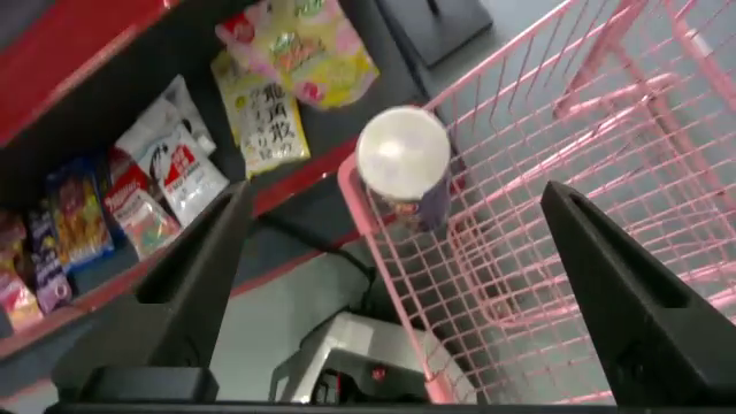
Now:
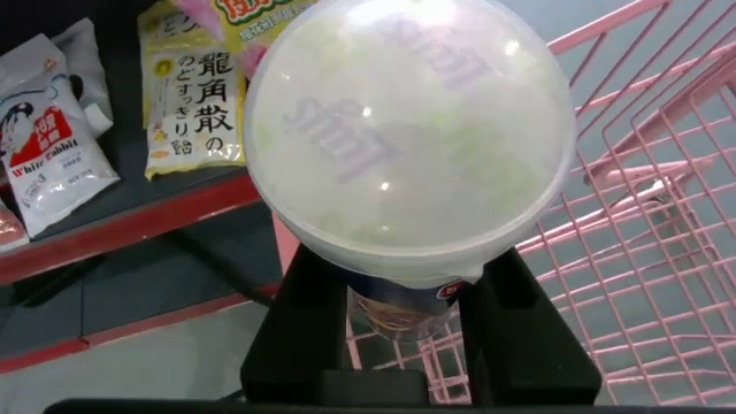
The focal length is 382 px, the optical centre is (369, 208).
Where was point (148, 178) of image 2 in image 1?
[248, 179]
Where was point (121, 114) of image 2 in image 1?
[217, 136]
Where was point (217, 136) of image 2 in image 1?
[287, 142]
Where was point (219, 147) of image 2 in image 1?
[289, 149]
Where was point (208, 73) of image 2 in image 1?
[270, 99]
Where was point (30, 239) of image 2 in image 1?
[184, 230]
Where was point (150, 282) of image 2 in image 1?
[248, 252]
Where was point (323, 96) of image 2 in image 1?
[355, 161]
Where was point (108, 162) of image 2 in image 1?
[220, 171]
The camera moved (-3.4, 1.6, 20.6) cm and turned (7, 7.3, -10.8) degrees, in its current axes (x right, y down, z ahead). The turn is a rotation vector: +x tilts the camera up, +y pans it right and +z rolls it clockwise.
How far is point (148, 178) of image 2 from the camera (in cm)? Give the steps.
Match in image 1: (248, 179)
Lens distortion: small
With the camera's turn undone = (248, 179) rotated by (-7, -7.3, 10.8) degrees = (197, 197)
Parallax in x = 197 - 148 = 49 px
Pixels from centre = 197 - 369 = -172 px
Depth = (focal length * move right - pixels from centre * move ahead) / parallax = (382 * (-3.4) - (-172) * 20.6) / 49 = (-1298.8 - (-3543.2)) / 49 = 2244.4 / 49 = 45.8 cm
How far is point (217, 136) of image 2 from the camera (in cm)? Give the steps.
Match in image 1: (287, 142)
Lens distortion: small
With the camera's turn undone = (287, 142) rotated by (-7, -7.3, 10.8) degrees = (246, 169)
Parallax in y = 169 - 136 = 33 px
Pixels from centre = 169 - 208 = -39 px
Depth = (focal length * move down - pixels from centre * move ahead) / parallax = (382 * 1.6 - (-39) * 20.6) / 33 = (611.2 - (-803.4)) / 33 = 1414.6 / 33 = 42.9 cm
